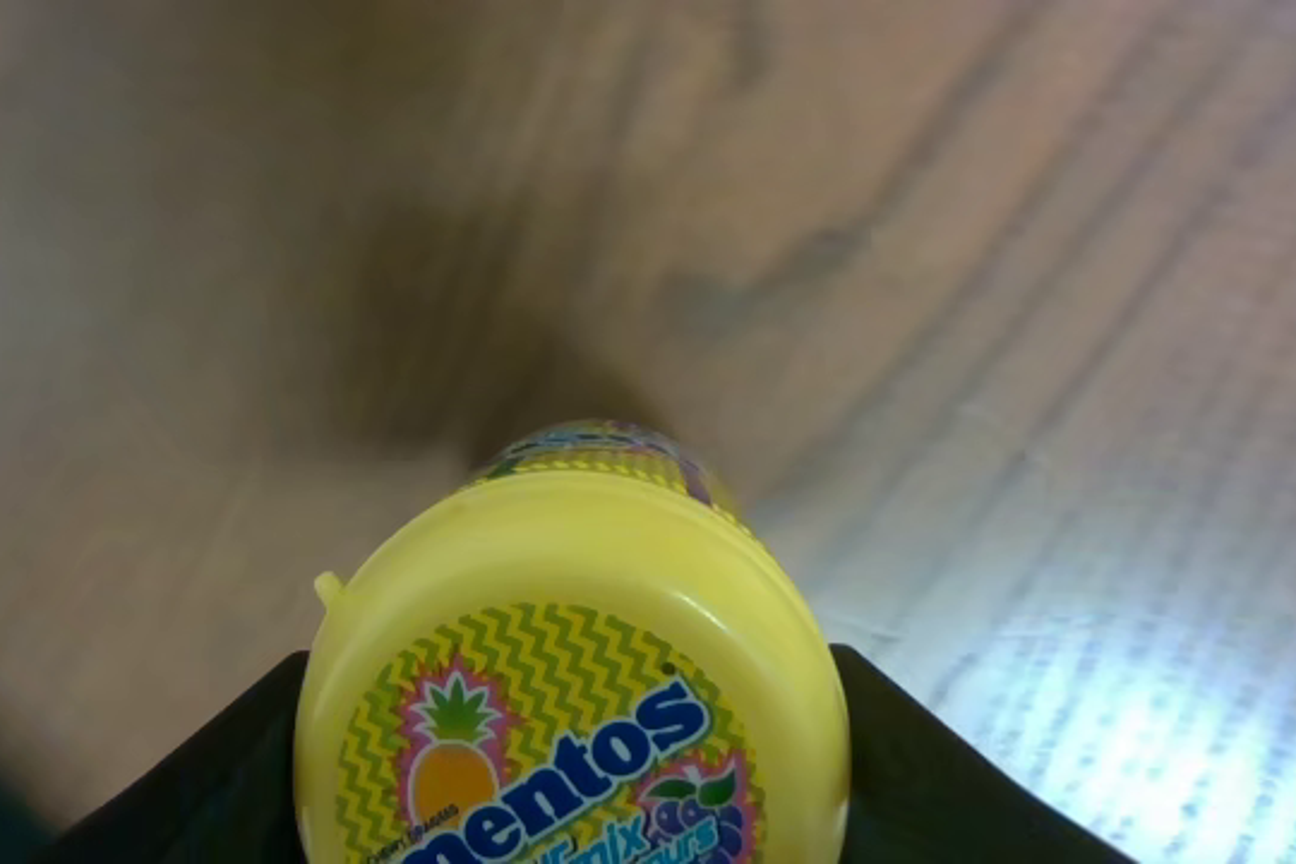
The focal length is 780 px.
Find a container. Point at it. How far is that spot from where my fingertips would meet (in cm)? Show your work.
Where the fingertips would meet: at (555, 713), depth ≈ 9.5 cm
Container: at (572, 706), depth ≈ 6.6 cm
Forward = object depth - fingertip depth = 6.6 - 9.5 = -2.9 cm
Right of the fingertips ≈ 0.2 cm
Down from the fingertips ≈ -1.1 cm
Distance = √(forward² + right² + down²) = √((-2.9)² + 0.2² + (-1.1)²) = 3.1 cm
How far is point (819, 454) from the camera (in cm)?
16.5
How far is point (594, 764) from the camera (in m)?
0.065
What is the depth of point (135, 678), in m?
0.203
